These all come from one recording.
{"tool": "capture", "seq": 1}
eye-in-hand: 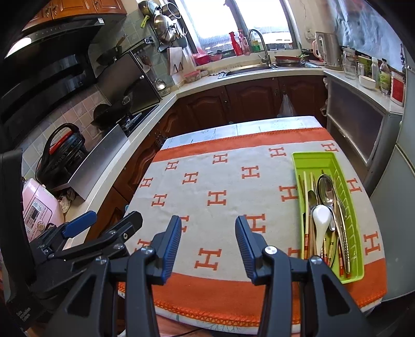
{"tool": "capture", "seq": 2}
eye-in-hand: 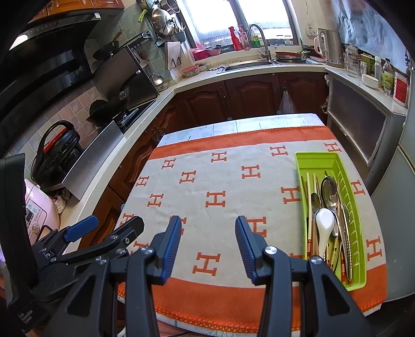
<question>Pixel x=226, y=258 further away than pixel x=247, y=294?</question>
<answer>Yes</answer>
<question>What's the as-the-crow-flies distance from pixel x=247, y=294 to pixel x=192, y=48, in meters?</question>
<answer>~1.719 meters</answer>
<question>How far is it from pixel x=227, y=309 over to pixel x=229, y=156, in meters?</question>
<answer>I get 0.381 meters.</answer>
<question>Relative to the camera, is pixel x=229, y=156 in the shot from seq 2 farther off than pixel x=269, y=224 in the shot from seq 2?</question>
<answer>Yes</answer>
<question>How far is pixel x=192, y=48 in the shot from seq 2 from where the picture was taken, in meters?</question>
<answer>Close to 1.132 meters.</answer>
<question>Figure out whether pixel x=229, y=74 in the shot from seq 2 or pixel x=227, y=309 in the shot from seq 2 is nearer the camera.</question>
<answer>Pixel x=227, y=309 in the shot from seq 2 is nearer the lens.</answer>
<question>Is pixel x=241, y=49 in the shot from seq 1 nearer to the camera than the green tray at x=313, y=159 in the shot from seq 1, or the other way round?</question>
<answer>The green tray at x=313, y=159 in the shot from seq 1 is the nearer one.</answer>
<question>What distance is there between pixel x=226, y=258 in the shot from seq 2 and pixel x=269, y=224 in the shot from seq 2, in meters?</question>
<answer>About 0.105 meters apart.</answer>
